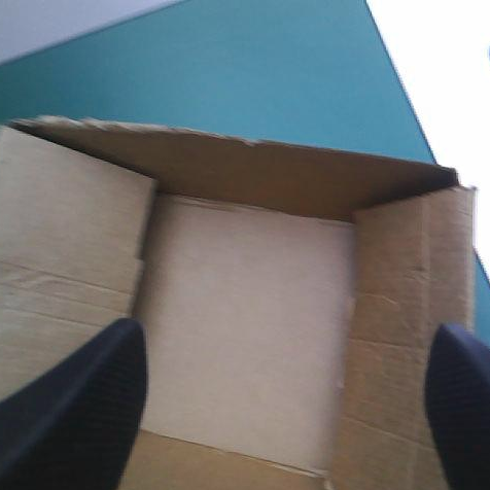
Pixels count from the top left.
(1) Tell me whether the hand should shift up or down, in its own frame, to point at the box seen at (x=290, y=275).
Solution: You'd move down.
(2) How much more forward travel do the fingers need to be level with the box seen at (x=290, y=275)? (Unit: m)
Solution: Around 0.226m to go.
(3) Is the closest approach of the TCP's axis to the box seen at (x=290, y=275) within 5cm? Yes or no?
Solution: no
